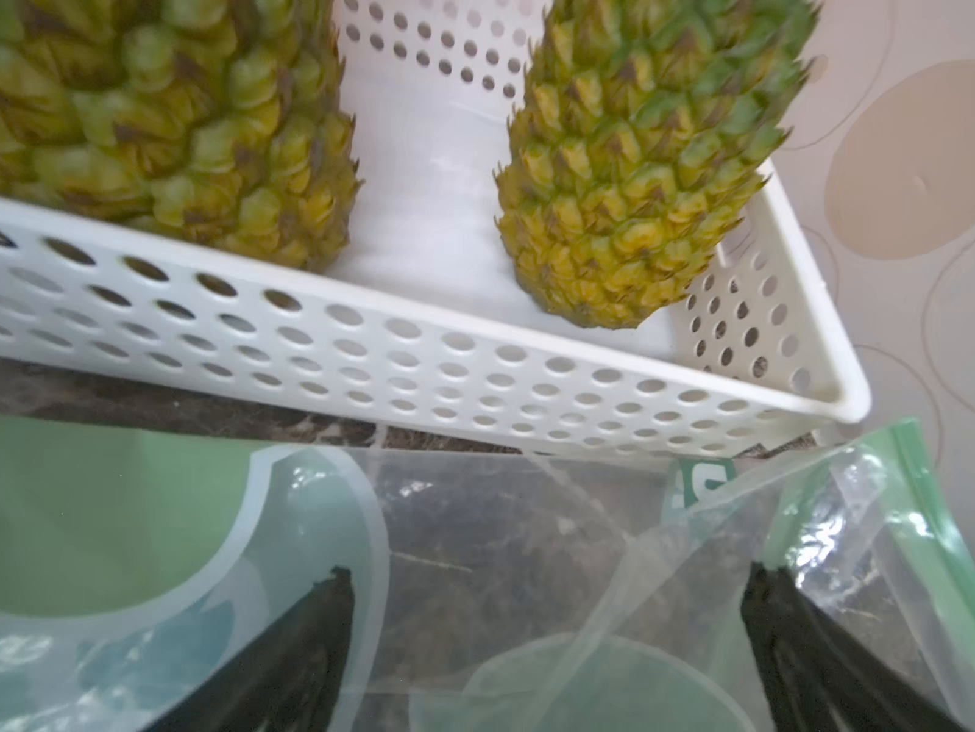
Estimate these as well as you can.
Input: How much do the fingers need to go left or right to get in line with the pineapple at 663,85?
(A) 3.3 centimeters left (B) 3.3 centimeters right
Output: (B)
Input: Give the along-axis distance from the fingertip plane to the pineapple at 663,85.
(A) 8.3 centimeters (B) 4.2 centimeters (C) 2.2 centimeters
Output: (A)
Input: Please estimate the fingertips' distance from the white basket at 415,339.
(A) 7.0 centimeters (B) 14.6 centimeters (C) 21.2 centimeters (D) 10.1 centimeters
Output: (A)
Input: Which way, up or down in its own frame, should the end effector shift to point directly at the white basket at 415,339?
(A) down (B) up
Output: (B)
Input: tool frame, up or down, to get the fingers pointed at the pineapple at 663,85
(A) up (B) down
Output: (A)
